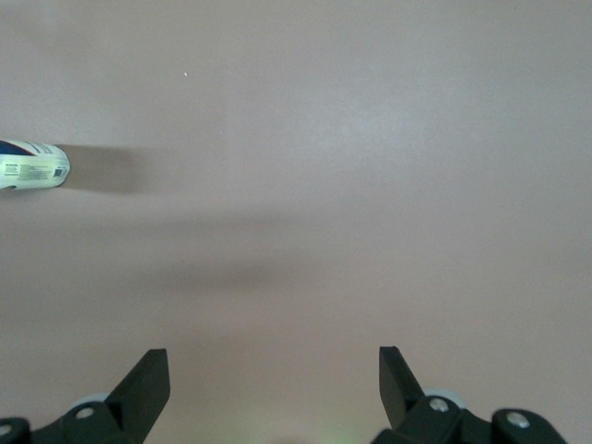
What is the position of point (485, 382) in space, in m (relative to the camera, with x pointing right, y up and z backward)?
(0.354, -0.301, -0.672)

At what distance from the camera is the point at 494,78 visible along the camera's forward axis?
582 millimetres

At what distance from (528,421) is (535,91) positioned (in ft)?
2.132

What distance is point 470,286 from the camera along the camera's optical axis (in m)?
0.641

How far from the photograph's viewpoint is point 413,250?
0.632m

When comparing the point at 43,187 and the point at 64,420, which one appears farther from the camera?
the point at 43,187

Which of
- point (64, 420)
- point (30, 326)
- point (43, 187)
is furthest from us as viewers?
point (30, 326)

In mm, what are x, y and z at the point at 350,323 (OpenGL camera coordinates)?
(95, -183, -657)

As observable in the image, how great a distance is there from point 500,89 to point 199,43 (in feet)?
1.644

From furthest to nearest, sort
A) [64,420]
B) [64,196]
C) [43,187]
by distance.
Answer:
1. [64,196]
2. [43,187]
3. [64,420]

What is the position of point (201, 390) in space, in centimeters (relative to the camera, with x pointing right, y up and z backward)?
(-18.7, -32.3, -68.6)

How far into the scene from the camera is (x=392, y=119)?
59.6 centimetres

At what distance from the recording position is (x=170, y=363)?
67.7cm

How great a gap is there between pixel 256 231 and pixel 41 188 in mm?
389

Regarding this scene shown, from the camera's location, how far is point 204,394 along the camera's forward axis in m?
0.687

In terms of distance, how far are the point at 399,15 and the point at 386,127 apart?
17.6 cm

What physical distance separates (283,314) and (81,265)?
0.379m

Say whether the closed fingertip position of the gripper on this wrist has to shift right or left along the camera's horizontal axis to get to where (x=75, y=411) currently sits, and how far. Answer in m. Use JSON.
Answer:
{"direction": "left", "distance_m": 0.055}

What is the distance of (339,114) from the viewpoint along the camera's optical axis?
597 mm

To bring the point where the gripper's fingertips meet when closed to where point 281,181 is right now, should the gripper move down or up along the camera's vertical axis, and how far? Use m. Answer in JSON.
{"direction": "up", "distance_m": 0.131}

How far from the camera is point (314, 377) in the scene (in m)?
0.677

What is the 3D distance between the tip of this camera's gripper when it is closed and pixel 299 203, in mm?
469

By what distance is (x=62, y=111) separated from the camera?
60.4 cm

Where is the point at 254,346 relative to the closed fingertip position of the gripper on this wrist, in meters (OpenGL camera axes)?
(-0.071, -0.170, -0.505)

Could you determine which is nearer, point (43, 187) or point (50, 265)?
point (43, 187)

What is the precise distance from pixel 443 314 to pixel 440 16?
506 mm
